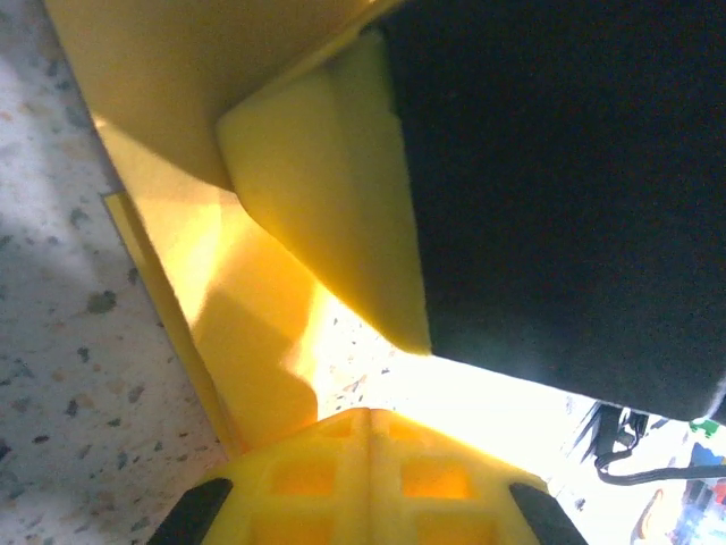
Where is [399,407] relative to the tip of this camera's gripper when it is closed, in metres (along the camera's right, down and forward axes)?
(0.009, 0.002, 0.026)

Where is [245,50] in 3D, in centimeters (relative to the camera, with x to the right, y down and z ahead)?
(-1.7, -3.2, 6.3)

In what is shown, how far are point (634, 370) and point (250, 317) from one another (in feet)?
0.189

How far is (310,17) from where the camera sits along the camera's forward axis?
0.225ft

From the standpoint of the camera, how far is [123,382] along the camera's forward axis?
6.6cm

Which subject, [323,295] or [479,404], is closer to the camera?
[323,295]

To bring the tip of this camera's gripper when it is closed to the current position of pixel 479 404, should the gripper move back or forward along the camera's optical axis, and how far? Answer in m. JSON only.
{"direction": "forward", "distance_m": 0.059}

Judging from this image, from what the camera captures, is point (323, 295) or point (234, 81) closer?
point (234, 81)

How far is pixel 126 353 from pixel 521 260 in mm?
57

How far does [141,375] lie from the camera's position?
0.068 metres

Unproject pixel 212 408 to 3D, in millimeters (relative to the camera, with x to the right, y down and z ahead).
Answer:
(-27, 24, 78)

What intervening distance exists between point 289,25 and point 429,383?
0.095 m

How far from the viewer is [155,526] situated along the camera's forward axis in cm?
7.8

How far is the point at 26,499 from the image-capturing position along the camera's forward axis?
62 mm

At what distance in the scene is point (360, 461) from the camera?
0.069 m

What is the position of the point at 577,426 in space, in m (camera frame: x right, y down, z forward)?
(0.120, 0.086, 0.245)

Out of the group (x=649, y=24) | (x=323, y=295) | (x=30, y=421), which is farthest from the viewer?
(x=323, y=295)

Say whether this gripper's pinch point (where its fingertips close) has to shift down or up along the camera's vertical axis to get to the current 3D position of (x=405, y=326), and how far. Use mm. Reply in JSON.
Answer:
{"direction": "up", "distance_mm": 28}

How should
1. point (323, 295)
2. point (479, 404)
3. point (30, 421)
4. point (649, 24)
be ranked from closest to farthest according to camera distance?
point (649, 24), point (30, 421), point (323, 295), point (479, 404)

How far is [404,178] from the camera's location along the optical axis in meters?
0.038

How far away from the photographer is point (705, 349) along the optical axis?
1.65 inches

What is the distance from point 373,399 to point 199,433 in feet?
0.148

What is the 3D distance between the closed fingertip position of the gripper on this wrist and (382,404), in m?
0.021

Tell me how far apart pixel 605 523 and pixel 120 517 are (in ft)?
1.560

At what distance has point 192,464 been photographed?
79mm

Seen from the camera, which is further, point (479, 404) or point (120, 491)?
point (479, 404)

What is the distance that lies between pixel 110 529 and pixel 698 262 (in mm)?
90
